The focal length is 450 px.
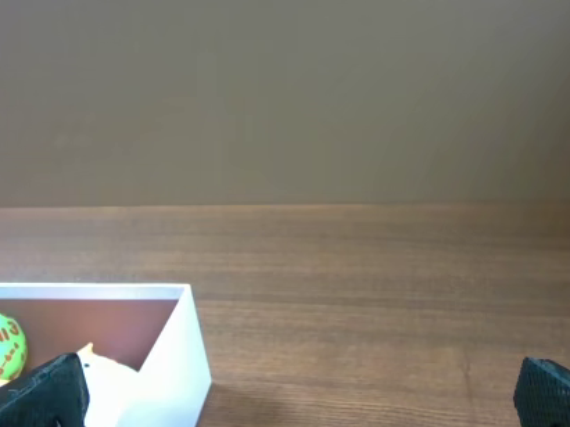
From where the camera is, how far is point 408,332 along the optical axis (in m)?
0.384

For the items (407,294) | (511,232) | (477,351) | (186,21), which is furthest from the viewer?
(186,21)

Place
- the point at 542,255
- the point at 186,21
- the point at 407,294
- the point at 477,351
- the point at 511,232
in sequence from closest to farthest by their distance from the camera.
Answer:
the point at 477,351, the point at 407,294, the point at 542,255, the point at 511,232, the point at 186,21

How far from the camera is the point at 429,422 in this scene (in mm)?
299

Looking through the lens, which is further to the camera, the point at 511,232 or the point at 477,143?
the point at 477,143

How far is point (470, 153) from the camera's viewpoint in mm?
577

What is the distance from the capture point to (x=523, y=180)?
581 mm

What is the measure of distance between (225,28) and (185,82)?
0.090m

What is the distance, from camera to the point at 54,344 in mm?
355

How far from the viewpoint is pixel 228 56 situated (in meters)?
0.577

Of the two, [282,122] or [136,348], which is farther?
[282,122]

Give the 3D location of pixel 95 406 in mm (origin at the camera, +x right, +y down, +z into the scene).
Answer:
(-115, 118, 281)

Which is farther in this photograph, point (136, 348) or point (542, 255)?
point (542, 255)

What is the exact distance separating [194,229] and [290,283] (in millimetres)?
195

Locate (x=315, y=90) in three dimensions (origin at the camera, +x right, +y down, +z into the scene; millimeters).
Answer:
(40, -157, 576)

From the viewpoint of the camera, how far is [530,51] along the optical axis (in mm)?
509

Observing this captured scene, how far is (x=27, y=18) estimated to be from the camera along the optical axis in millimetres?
599

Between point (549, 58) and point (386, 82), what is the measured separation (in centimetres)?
19.3

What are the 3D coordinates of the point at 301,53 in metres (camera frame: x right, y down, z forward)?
(0.021, -0.199, 0.558)

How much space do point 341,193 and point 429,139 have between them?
0.459ft

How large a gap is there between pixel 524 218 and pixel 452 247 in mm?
125

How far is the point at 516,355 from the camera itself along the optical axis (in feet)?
1.135

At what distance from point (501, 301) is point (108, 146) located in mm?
553
